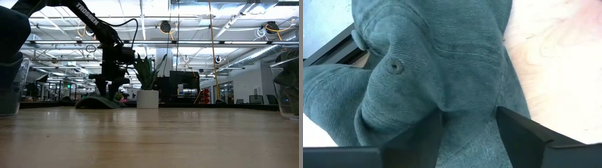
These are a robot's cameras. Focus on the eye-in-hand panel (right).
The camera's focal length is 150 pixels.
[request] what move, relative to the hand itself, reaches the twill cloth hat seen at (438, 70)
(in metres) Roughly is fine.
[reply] To touch the twill cloth hat seen at (438, 70), the robot must shift its gripper 0.02 m to the left, 0.03 m up and 0.01 m back.
